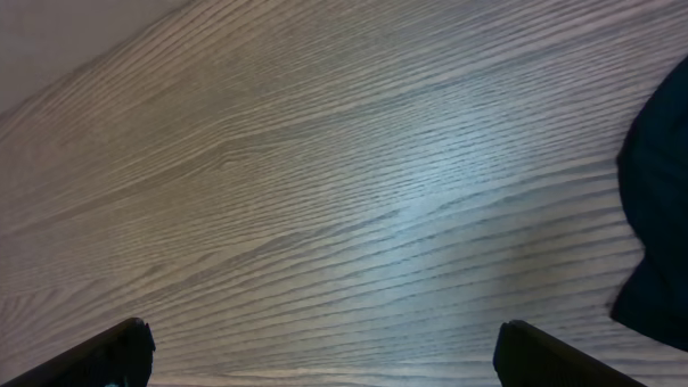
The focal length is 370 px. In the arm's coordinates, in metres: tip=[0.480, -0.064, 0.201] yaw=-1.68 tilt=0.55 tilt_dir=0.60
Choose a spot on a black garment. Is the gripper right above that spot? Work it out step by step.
Black garment: at (652, 307)
Going straight down, the gripper lands at: (424, 244)
Gap right in the picture ≈ 0.140 m
Gap up in the picture ≈ -0.032 m
Picture right, in the arm's axes = (cos(yaw), sin(yaw)) = (cos(-1.68), sin(-1.68)) = (-0.109, -0.994)
Picture up, in the arm's axes = (-sin(yaw), cos(yaw)) = (0.994, -0.109)
Move = gap right × picture right + gap up × picture up = 0.140 × (-0.109, -0.994) + (-0.032) × (0.994, -0.109) = (-0.047, -0.136) m
Goal = tip + move = (0.480, -0.064) + (-0.047, -0.136) = (0.433, -0.200) m
Distance to move = √((-0.047)² + (-0.136)²) = 0.144 m
Lined up (within 0.02 m)? 0.144 ≥ 0.02, so no
